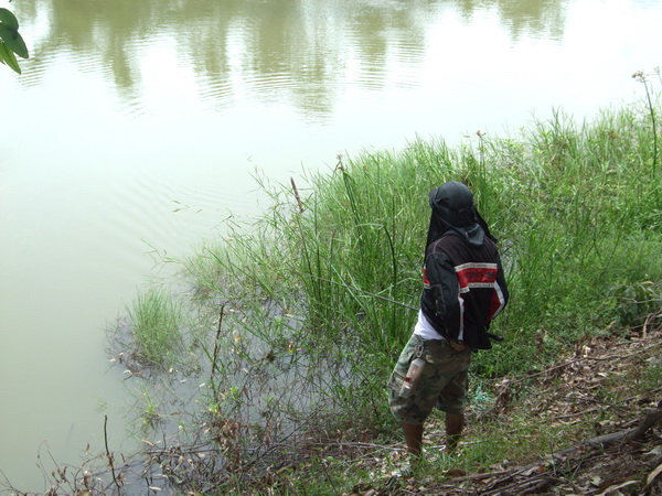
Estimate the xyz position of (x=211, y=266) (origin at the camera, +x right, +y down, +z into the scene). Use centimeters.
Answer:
(-97, 15, 571)

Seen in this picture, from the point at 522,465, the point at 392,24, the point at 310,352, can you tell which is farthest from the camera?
the point at 392,24

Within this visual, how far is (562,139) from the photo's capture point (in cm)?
649

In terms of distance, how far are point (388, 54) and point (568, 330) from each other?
30.6 feet

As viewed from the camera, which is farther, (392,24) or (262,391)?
(392,24)

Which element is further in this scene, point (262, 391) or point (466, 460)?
point (262, 391)

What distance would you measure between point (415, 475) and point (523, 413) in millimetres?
706

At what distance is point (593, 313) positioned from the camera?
4.02 meters

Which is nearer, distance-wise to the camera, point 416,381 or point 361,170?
point 416,381

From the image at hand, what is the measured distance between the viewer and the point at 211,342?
4.83 metres

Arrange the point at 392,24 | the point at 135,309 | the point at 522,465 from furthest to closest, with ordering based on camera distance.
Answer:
the point at 392,24, the point at 135,309, the point at 522,465

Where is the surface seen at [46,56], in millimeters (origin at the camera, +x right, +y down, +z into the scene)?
(-4996, -3366, 12406)

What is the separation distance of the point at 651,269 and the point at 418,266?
1.40 metres

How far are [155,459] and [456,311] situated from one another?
6.04 feet

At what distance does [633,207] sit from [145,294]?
3663 millimetres

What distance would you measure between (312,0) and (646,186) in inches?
493

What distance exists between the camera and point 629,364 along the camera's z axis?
3463 millimetres

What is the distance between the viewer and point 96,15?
15.0 m

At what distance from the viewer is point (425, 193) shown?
547cm

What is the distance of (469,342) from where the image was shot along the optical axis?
9.51 feet

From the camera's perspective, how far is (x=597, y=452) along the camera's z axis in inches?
99.7

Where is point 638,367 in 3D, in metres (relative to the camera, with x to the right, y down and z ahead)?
(1.44, 0.56, 3.31)

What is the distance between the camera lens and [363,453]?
3.33 metres
